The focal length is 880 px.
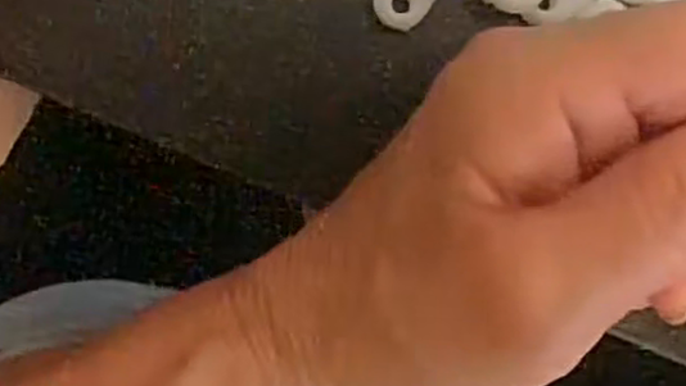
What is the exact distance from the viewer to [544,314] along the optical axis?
15.0 cm

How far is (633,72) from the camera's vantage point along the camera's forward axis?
0.520ft

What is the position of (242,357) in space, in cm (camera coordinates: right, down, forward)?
(-2.1, 3.3, 18.2)

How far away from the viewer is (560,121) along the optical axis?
15.6 centimetres

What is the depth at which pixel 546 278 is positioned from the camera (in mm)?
149

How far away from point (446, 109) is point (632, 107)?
33mm

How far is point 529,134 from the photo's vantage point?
0.156 meters

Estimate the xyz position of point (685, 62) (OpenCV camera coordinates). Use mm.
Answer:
(61, -24, 160)

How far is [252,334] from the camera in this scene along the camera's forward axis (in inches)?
7.19

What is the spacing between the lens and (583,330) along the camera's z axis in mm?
154

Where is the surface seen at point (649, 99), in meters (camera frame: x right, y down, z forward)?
(0.055, -0.017, 0.160)

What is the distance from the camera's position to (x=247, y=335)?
0.183m

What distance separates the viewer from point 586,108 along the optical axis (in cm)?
15.6
